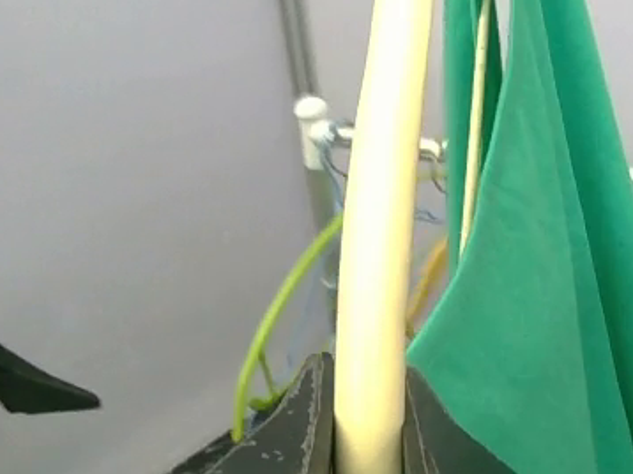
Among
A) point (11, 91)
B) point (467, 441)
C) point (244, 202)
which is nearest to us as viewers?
point (467, 441)

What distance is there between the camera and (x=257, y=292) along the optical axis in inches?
46.17

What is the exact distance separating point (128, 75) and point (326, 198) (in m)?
0.404

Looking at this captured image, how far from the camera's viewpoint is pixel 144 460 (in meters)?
1.099

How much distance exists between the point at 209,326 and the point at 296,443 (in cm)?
105.1

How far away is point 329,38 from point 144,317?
49.8cm

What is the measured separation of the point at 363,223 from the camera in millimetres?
112

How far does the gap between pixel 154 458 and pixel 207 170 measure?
46.5cm

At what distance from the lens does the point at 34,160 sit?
89.1cm

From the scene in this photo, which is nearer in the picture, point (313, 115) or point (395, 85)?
point (395, 85)

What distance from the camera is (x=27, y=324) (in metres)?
0.931

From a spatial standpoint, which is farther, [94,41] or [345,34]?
[345,34]

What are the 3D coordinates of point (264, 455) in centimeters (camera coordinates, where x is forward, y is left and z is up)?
(8.9, 0.7, -2.8)

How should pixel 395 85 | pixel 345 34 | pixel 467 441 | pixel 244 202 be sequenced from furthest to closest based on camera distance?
pixel 244 202
pixel 345 34
pixel 395 85
pixel 467 441

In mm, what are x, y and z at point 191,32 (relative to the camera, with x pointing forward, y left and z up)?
(990, 169, 280)

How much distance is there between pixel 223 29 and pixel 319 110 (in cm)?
43.6

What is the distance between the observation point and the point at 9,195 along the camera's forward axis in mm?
882

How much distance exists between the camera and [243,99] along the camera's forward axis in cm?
106.9

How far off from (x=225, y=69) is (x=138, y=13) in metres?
0.148

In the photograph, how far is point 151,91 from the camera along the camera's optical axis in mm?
970

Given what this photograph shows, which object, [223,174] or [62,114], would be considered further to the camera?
[223,174]

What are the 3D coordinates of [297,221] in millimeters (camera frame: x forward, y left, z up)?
(1197, 29, 24)

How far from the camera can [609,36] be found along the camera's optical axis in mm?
739
